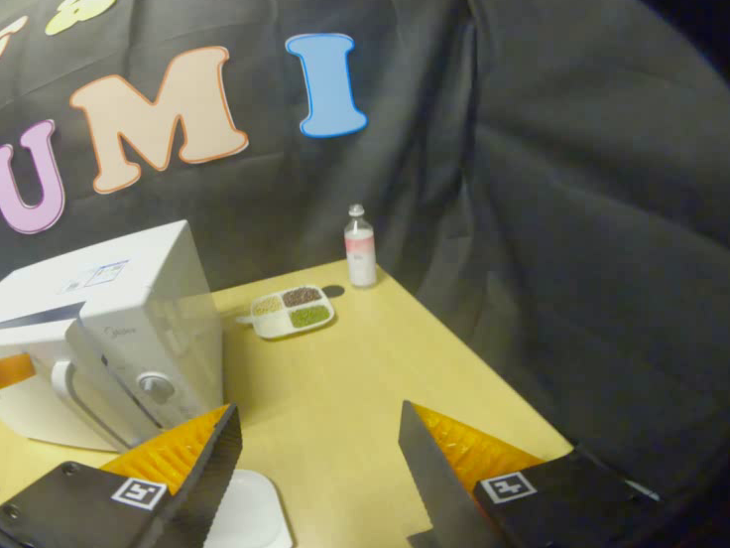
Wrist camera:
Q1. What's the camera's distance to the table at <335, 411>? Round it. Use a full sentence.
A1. Measured from the camera, the table at <335, 411> is 38 centimeters away.

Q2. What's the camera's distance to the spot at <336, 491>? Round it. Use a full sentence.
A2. Measured from the camera, the spot at <336, 491> is 27 centimeters away.

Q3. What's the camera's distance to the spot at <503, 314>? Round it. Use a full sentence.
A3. Measured from the camera, the spot at <503, 314> is 87 centimeters away.

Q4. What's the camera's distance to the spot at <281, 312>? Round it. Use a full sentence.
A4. Measured from the camera, the spot at <281, 312> is 59 centimeters away.

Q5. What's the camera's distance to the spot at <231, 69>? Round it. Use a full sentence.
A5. Measured from the camera, the spot at <231, 69> is 48 centimeters away.

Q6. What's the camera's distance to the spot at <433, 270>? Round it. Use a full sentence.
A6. Measured from the camera, the spot at <433, 270> is 91 centimeters away.

